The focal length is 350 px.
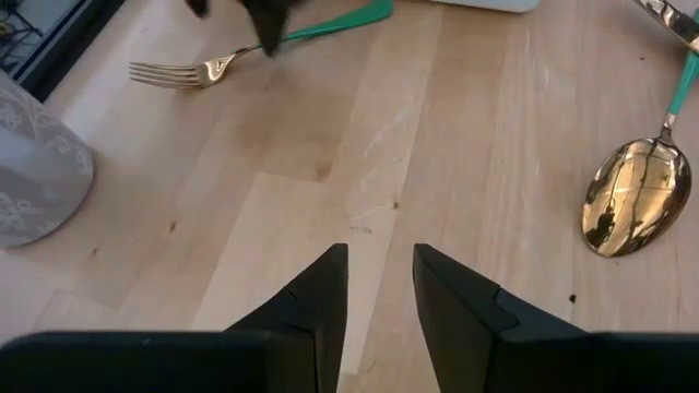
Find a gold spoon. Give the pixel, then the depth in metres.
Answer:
(632, 197), 0.176 metres

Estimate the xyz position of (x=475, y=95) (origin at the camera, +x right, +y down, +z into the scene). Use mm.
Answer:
(81, -69, 233)

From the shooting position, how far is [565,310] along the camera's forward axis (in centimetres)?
16.9

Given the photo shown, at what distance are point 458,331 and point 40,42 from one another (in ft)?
1.279

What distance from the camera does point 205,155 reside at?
240 millimetres

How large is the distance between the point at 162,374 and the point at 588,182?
0.223 meters

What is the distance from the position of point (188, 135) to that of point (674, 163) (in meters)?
0.288

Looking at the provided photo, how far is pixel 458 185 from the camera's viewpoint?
206 millimetres

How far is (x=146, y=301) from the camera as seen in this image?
199 millimetres

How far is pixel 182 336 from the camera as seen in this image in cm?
3.5

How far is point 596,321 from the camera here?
165 millimetres

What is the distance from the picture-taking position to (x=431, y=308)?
88 millimetres

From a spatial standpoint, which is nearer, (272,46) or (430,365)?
(430,365)

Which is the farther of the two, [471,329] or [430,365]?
[430,365]

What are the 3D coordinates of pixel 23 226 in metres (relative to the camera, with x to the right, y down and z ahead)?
(-0.195, 0.015, 0.208)

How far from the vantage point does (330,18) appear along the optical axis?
0.286 m

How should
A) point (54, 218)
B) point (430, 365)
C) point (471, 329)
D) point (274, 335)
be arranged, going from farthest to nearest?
point (54, 218) → point (430, 365) → point (471, 329) → point (274, 335)

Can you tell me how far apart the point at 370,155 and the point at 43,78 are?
27.9 centimetres
